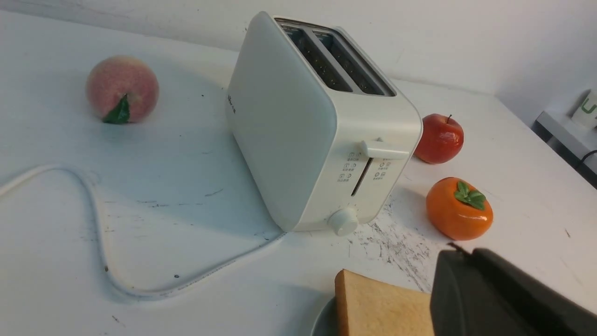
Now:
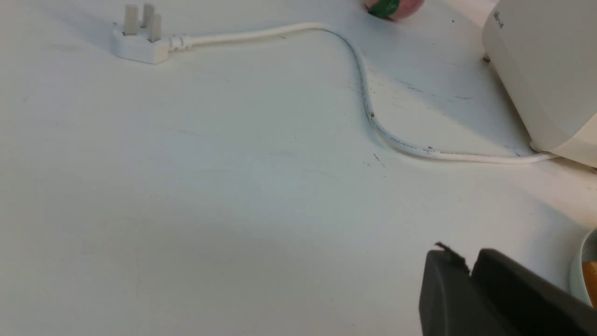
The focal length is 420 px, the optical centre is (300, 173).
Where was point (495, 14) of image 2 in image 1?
[229, 97]
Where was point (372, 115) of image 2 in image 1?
[106, 268]
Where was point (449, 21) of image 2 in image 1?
[199, 96]
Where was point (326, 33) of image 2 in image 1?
[51, 171]
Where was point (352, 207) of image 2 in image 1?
out of view
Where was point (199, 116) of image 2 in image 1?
out of view
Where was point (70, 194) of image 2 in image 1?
out of view
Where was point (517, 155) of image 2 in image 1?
[265, 240]
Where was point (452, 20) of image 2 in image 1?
[202, 94]
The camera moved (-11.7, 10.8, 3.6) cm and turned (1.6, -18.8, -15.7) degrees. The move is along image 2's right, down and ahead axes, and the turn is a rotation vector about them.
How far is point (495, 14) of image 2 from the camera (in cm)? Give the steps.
Same point in image 1: (229, 97)
Lens distortion: small
Corrected for the turn = (229, 97) rotated by (-1.6, 18.8, 15.7) degrees = (388, 111)
Shift in x = 388 − 495 = -107 px
Pixels from centre = 388 − 300 = 88 px
Depth = (focal length × move right − pixels from centre × move ahead) ÷ shift = (420 × (-11.7) − 88 × 3.6) ÷ (-107) = (-4914 − 316.8) ÷ (-107) = -5230.8 ÷ (-107) = 48.9 cm
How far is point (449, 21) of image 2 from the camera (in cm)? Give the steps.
Same point in image 1: (199, 96)
Lens distortion: small
Corrected for the turn = (199, 96) rotated by (-1.6, 18.8, 15.7) degrees = (360, 104)
Shift in x = 360 − 449 = -89 px
Pixels from centre = 360 − 300 = 60 px
Depth = (focal length × move right − pixels from centre × move ahead) ÷ shift = (420 × (-11.7) − 60 × 3.6) ÷ (-89) = (-4914 − 216) ÷ (-89) = -5130 ÷ (-89) = 57.6 cm
